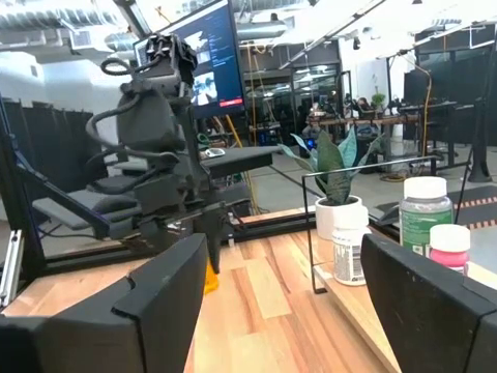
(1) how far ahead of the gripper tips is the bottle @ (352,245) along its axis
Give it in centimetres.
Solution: 26.1cm.
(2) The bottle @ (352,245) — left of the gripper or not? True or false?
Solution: False.
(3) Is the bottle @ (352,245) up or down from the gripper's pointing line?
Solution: Down.
